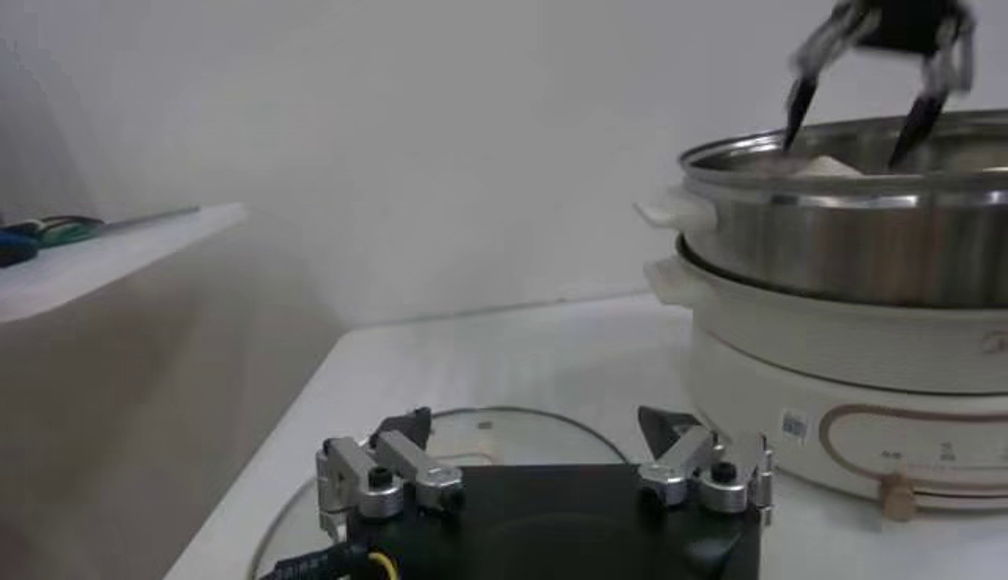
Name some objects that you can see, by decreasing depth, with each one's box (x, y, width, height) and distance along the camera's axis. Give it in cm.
1. white food item: [794, 156, 69, 21], 45.2 cm
2. white shelf: [0, 203, 246, 120], 36.1 cm
3. white electric cooker: [646, 244, 362, 275], 30.3 cm
4. stainless steel steamer pot: [643, 110, 365, 199], 28.9 cm

